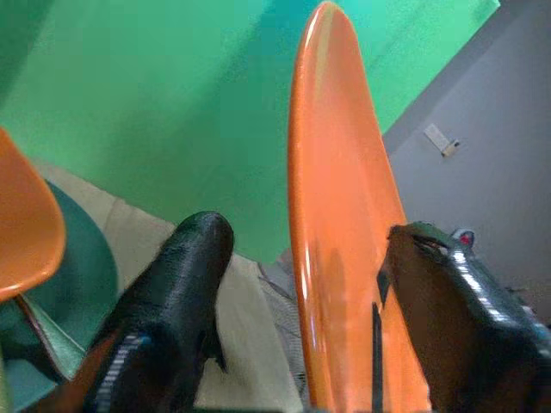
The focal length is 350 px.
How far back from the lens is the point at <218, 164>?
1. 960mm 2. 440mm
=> 2
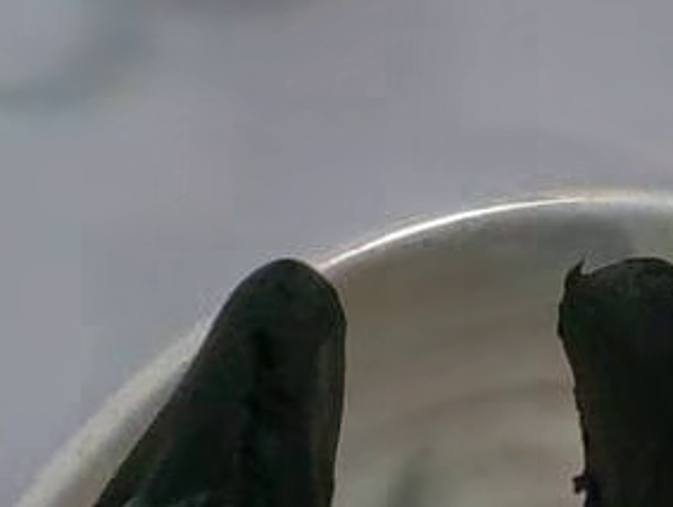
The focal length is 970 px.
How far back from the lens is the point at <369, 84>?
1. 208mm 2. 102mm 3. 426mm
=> 1
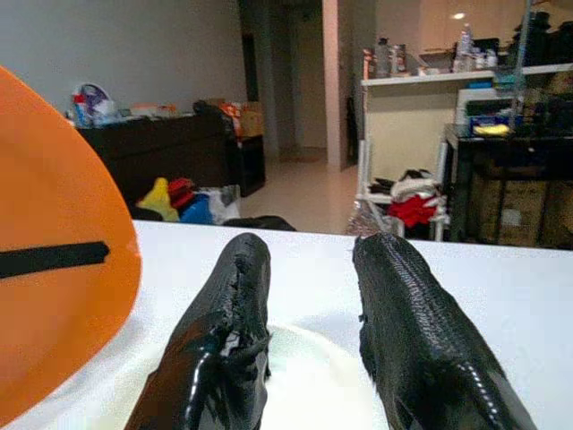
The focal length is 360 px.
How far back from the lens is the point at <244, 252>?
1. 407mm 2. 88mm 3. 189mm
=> 2
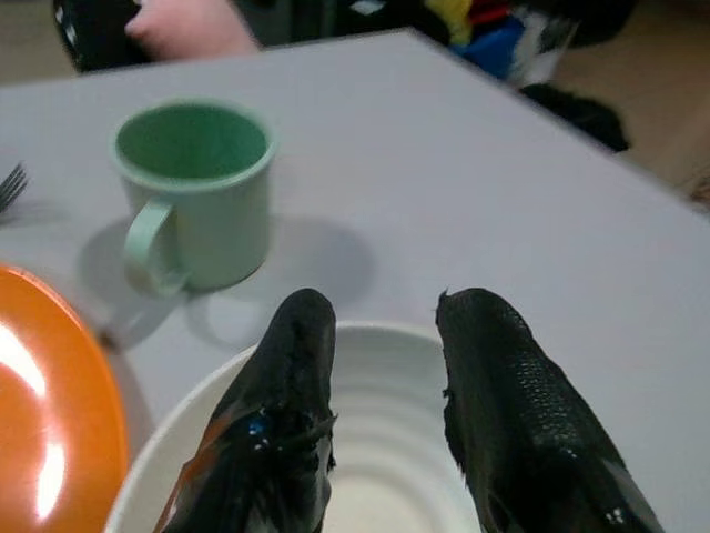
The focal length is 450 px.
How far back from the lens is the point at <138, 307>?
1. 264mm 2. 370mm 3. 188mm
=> 1
